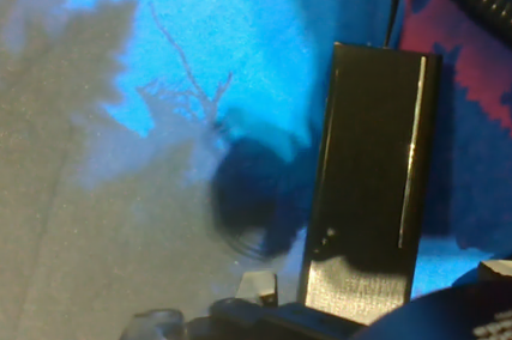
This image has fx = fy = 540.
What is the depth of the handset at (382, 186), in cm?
22.0
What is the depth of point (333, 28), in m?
0.238
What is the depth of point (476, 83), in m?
0.238
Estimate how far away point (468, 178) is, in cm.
24.5
